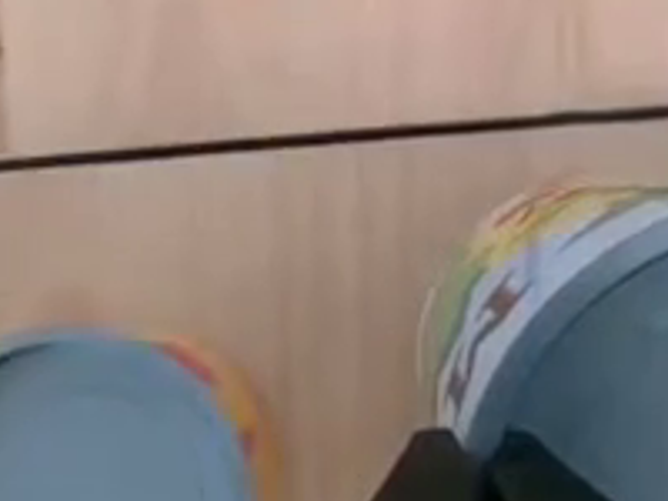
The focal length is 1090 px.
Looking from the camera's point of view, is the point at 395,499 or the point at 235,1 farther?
the point at 235,1

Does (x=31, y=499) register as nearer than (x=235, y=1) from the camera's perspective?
Yes

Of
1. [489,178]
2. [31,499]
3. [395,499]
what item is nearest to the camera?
[395,499]

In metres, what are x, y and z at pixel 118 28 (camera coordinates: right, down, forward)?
(-0.051, -0.053, 0.264)

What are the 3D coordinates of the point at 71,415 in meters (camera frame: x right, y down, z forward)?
(-0.044, 0.028, 0.182)

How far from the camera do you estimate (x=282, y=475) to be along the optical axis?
207 millimetres

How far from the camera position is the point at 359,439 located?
0.681ft

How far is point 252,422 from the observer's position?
19.2 centimetres

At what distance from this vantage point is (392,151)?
210 millimetres

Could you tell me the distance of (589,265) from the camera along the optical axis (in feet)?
0.337

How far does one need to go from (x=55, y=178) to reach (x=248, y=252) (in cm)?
4.2

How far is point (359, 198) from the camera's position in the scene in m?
0.210

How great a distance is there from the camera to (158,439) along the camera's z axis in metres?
0.180

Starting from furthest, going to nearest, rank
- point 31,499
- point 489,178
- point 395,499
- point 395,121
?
point 395,121
point 489,178
point 31,499
point 395,499

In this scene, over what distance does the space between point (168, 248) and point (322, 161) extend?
1.36 inches

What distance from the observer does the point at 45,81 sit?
266 mm

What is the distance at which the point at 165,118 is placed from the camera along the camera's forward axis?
0.261m

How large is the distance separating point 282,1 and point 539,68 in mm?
63

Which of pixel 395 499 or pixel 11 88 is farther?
pixel 11 88

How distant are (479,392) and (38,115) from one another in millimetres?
189

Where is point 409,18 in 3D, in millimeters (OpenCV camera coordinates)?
(18, -54, 256)

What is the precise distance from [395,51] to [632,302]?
6.07 inches

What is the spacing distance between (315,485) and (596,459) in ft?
0.335
